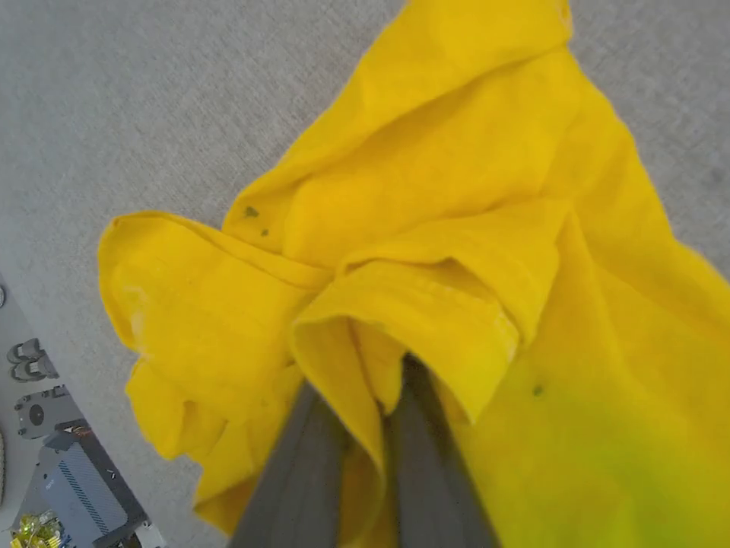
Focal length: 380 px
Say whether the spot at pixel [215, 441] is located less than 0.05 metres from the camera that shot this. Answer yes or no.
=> No.
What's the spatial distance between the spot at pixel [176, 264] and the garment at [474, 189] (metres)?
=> 0.09
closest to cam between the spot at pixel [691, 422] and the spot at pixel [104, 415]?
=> spot at pixel [691, 422]
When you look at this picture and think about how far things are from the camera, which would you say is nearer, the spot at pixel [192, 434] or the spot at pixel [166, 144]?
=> spot at pixel [192, 434]
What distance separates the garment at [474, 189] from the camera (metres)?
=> 0.10
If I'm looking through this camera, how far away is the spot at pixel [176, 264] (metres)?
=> 0.10
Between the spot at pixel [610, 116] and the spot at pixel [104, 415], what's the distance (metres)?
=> 0.21
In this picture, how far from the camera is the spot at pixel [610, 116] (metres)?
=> 0.09
